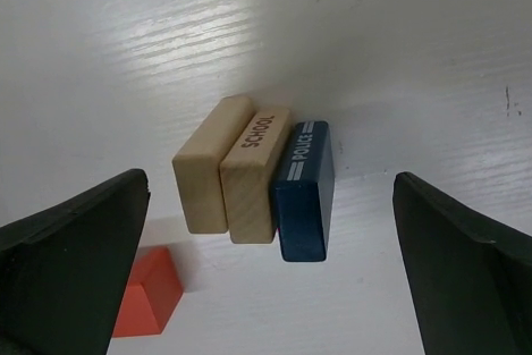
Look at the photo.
If this image were projected onto a see-through screen, is the small orange-red wooden block at (153, 292) on the left or right for viewers behind the screen?
A: right
B: left
A
Imagine looking back at the camera from the far side of the scene. Would the small blue wooden block at (302, 185) be on your left or right compared to the plain pale wood block at (196, 162)?
A: right
B: left
B
Which gripper side, right or left, should face the small orange-red wooden block at (153, 292) for a sideways push, as the camera sees it?
A: left
B: right
A
Trimming the picture strip by strip from its bottom, does the plain pale wood block at (196, 162) survive longer than the small orange-red wooden block at (153, 292)?
A: no
B: yes
B
If this photo were rotated a full 360 degrees, would the small blue wooden block at (302, 185) end up to the right or left of the plain pale wood block at (196, 162)?
A: right
B: left
A
